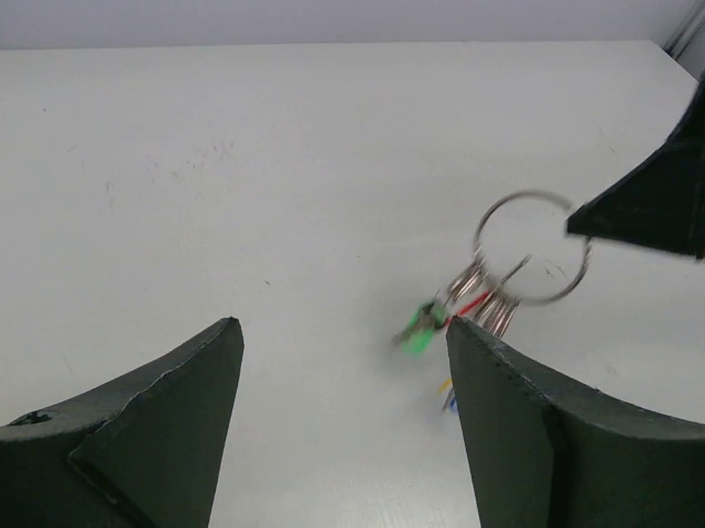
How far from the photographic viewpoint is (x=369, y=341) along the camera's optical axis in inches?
17.61

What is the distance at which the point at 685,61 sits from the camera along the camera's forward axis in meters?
0.889

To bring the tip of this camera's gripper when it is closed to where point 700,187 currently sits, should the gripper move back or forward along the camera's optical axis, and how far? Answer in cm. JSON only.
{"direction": "forward", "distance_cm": 9.7}

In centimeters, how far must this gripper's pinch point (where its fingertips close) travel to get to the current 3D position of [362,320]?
31.2

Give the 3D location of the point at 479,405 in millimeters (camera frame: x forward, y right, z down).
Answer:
(112, 30, 33)

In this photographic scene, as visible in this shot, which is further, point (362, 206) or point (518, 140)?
point (518, 140)

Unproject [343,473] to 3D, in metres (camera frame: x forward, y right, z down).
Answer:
(0.374, -0.007, 0.166)

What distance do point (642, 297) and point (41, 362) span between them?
0.597m

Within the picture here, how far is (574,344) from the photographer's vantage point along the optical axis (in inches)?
18.65

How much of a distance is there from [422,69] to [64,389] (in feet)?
2.068

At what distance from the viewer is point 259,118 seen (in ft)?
2.031

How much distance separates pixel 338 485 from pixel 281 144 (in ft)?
1.310

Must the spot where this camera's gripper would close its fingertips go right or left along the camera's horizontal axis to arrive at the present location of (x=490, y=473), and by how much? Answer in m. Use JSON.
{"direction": "right", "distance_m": 0.032}

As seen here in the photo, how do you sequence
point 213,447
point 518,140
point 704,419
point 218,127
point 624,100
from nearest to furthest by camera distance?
point 213,447 → point 704,419 → point 218,127 → point 518,140 → point 624,100

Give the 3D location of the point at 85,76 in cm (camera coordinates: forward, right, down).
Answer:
(62.6, -35.2, -24.7)

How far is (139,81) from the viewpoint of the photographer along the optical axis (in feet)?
2.077

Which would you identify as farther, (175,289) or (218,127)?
(218,127)

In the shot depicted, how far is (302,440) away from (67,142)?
439mm

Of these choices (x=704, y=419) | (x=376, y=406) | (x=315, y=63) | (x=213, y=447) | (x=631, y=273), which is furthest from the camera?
(x=315, y=63)

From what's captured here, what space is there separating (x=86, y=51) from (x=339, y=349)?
1.838 feet

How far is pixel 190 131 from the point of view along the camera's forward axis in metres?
0.588

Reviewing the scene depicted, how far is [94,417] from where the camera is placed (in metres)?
0.072

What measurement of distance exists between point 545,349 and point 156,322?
0.370m

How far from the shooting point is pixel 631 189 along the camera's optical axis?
28.5cm

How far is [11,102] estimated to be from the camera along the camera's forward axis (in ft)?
1.906

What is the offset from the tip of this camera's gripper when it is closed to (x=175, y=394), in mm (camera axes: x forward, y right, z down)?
(-58, -32, 5)

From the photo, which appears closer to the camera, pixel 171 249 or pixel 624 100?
pixel 171 249
